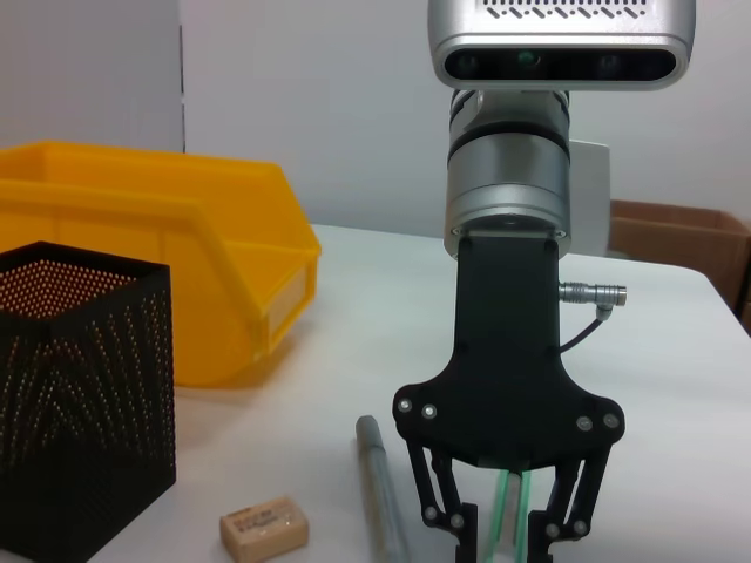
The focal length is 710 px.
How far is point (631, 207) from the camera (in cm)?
263.4
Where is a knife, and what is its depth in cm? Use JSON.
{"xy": [513, 520], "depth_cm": 32.8}
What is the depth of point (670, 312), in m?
0.624
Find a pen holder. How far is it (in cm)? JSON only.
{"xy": [76, 398], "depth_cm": 27.2}
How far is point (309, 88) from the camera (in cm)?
85.6
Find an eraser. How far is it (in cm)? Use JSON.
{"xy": [264, 527], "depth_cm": 30.2}
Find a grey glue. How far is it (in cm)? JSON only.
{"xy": [381, 486], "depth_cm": 33.5}
